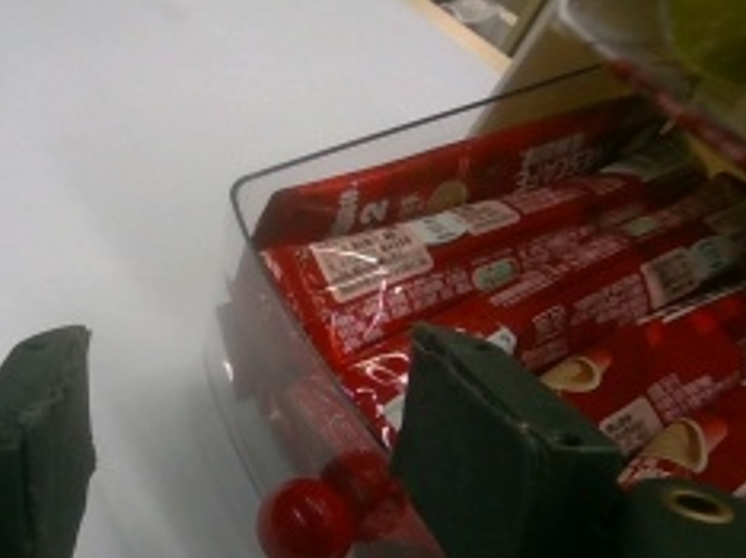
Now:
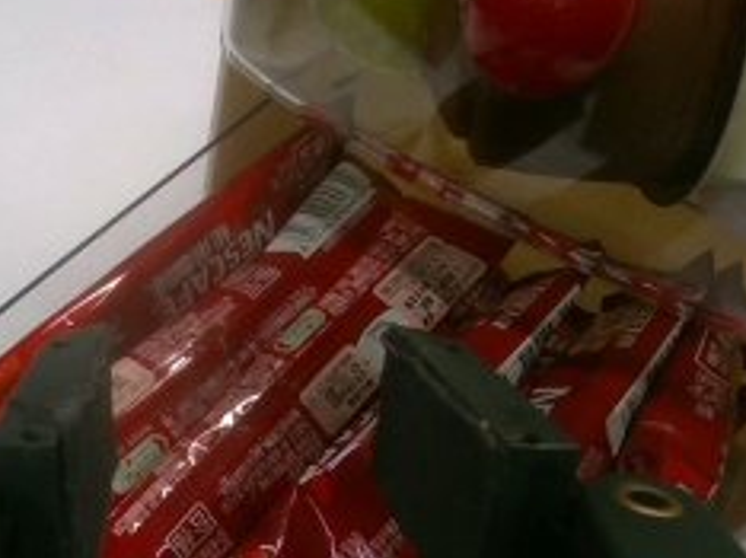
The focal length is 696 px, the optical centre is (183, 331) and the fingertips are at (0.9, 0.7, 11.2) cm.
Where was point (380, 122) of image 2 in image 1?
[713, 103]
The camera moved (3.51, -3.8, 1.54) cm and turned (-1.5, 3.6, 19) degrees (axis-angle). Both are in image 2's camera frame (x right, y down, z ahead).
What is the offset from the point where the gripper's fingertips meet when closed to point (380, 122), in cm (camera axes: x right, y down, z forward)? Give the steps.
In image 1: (713, 103)
Lens distortion: small
With the camera's turn undone = (713, 103) rotated by (1.5, -3.6, -19) degrees = (552, -57)
Parallax in y = -57 − 122 = -179 px
Pixels from centre = -57 − 331 = -388 px
Depth = (focal length × move down − pixels from centre × move ahead) / parallax = (696 × (-3.8) − (-388) × 1.54) / (-179) = (-2644.8 − (-597.52)) / (-179) = -2047.28 / (-179) = 11.4 cm
Right of the camera = (x − centre x) × depth / focal length = (380 − 183) × 11.4 / 696 = 3.2 cm
Down from the camera = (y − centre y) × depth / focal length = (122 − 331) × 11.4 / 696 = -3.4 cm
Offset = (right, down, depth) − fingertips = (3.2, -3.4, 11.4) − (0.9, 0.7, 11.2) = (2.3, -4.1, 0.2) cm
Between the fingers? no
